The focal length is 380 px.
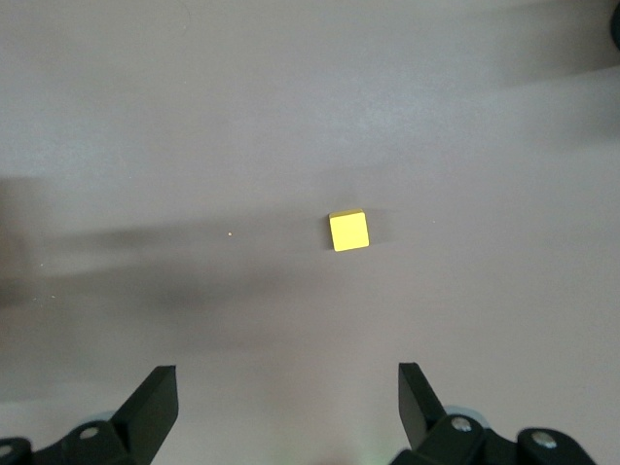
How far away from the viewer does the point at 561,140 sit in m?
0.538

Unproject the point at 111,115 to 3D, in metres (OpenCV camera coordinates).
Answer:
(-0.295, -0.174, 0.558)

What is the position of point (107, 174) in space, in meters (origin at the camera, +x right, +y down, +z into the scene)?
(-0.310, -0.089, 0.576)

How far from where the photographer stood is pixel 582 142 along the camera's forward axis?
53.8cm

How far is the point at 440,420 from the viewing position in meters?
0.114

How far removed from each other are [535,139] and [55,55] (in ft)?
2.316

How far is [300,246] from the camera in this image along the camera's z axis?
1.925 feet

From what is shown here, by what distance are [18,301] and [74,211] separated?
0.622ft

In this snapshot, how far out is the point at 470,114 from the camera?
53.7 centimetres

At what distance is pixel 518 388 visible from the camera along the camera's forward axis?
0.619 meters

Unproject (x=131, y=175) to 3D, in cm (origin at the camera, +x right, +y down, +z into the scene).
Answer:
(-27.2, -8.7, 57.5)

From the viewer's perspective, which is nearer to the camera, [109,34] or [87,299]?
[109,34]

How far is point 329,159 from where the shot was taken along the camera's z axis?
558 millimetres

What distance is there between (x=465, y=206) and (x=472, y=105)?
0.146 m

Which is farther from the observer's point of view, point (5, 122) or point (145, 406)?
point (5, 122)

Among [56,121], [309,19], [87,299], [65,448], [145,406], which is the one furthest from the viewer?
[87,299]

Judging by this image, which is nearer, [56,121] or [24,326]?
[56,121]

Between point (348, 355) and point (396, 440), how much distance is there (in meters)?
0.183

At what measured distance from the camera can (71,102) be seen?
556 millimetres

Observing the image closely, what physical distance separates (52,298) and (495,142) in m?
0.742

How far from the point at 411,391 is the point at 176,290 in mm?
538

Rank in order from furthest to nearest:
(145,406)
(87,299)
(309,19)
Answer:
(87,299) → (309,19) → (145,406)

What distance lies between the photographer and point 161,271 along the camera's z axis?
604 millimetres
